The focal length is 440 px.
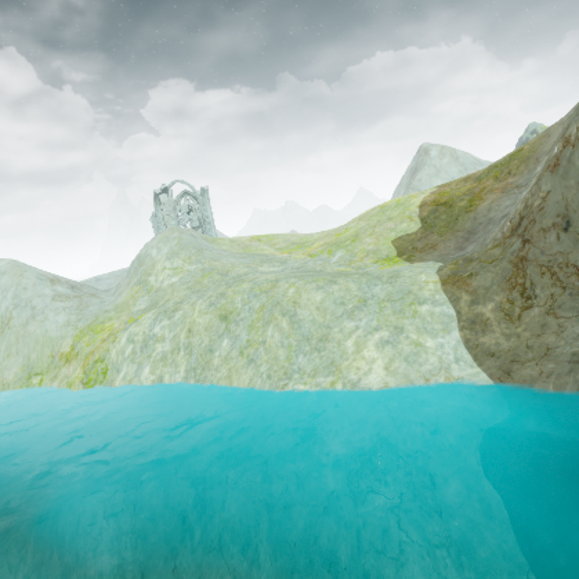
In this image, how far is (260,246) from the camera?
35.2 metres

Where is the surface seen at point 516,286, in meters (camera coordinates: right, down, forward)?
(8.42, -0.10, 17.27)

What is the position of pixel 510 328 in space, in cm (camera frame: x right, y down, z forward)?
(782, 139, 1645)

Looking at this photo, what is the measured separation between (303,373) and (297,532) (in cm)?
586

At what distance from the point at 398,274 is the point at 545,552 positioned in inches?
456

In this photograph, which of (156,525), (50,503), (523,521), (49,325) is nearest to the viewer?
(523,521)

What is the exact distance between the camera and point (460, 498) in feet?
43.5

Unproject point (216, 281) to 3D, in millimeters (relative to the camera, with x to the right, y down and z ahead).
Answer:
(-4497, -494, 26436)

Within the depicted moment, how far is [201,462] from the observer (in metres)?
17.0

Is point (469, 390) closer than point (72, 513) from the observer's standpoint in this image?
Yes

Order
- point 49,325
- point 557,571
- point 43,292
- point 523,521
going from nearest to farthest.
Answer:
point 557,571
point 523,521
point 49,325
point 43,292

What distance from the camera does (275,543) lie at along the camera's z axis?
46.2 ft

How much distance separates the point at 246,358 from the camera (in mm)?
19925

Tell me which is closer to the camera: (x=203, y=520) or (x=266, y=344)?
(x=203, y=520)

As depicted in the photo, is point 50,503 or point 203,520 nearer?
point 203,520

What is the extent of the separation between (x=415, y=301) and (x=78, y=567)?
652 inches

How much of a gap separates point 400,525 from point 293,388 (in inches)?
245

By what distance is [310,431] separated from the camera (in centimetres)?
1603

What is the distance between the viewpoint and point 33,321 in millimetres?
28233

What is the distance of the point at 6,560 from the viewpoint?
18.1 meters

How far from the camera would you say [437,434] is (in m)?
14.5

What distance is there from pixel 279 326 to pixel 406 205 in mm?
14970

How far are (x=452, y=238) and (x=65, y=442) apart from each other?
23147 millimetres
